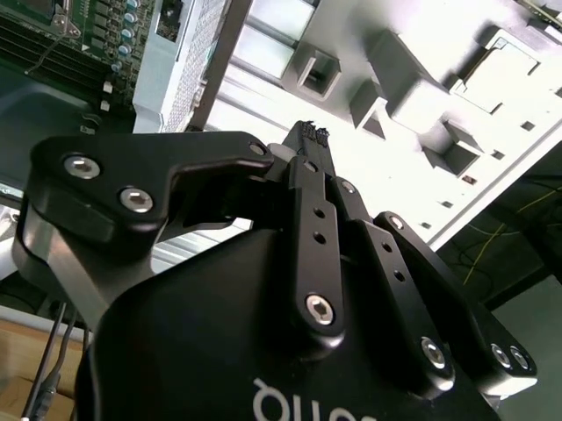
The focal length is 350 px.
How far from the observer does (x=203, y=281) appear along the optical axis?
0.072 metres

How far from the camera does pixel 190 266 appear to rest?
74 millimetres

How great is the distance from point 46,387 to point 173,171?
733 millimetres

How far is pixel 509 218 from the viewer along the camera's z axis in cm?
141.7

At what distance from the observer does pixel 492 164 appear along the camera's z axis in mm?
394

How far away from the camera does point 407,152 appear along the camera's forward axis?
0.386m

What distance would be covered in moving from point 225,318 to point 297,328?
1.4cm

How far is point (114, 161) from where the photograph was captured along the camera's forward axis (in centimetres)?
8.0

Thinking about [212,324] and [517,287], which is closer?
[212,324]

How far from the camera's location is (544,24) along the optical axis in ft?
0.927

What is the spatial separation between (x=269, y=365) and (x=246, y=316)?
0.011 m

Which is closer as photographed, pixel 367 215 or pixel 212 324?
pixel 212 324

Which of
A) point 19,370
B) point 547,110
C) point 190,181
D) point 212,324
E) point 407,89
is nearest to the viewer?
point 212,324

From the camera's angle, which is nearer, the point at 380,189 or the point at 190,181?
the point at 190,181

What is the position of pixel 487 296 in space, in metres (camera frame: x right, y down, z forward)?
(1.076, 0.452, 1.777)

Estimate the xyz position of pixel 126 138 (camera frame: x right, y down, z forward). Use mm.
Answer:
(-39, -18, 89)

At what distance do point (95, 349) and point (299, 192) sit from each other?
0.068 m

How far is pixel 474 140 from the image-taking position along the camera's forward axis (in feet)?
1.159

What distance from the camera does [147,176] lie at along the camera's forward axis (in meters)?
0.081

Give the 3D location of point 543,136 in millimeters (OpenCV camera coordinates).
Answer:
(285, -79, 370)

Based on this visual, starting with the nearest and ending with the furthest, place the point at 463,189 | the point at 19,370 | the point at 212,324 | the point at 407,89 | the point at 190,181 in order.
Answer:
the point at 212,324 < the point at 190,181 < the point at 407,89 < the point at 463,189 < the point at 19,370

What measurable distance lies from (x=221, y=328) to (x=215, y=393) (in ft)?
0.040

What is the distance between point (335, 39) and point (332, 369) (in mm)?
312
